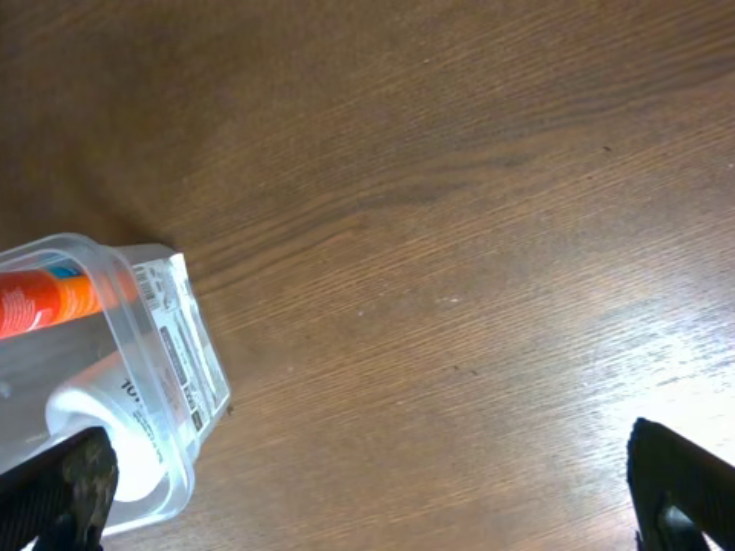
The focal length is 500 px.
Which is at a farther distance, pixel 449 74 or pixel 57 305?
pixel 449 74

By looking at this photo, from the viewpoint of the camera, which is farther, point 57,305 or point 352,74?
point 352,74

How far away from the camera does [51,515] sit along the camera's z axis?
7.4 cm

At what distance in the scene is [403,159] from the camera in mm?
285

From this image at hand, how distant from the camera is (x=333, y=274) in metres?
0.297

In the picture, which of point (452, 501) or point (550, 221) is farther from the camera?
point (452, 501)

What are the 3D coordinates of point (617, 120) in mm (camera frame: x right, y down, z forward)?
(138, -86, 276)

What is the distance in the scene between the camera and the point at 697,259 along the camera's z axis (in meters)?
0.284

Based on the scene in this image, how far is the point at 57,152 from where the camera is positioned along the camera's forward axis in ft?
0.967

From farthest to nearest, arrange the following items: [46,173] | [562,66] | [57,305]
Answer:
[46,173] → [562,66] → [57,305]

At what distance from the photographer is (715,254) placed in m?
0.283

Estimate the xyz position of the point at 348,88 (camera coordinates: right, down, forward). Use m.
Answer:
(-0.011, -0.106, 0.281)

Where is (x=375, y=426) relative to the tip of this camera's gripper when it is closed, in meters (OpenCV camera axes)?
(0.008, 0.059, 0.214)

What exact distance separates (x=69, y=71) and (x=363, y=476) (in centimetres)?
30.5

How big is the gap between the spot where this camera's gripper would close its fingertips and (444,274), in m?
0.207

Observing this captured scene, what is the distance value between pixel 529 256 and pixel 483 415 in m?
0.100

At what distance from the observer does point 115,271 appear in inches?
8.59

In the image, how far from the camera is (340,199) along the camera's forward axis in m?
0.290

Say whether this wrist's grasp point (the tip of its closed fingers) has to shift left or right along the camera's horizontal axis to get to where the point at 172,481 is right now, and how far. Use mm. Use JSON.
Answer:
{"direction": "left", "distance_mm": 83}

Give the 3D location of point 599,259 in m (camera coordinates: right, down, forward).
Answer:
(0.132, -0.009, 0.287)

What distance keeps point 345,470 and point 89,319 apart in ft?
0.618

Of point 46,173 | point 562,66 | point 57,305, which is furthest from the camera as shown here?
point 46,173

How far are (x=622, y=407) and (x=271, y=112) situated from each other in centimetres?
27.0

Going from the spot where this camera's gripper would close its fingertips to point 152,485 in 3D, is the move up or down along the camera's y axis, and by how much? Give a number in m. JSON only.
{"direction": "down", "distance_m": 0.061}

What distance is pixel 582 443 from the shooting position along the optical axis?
11.93 inches

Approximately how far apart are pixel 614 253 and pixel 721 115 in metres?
0.091

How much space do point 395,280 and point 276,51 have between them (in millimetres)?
149
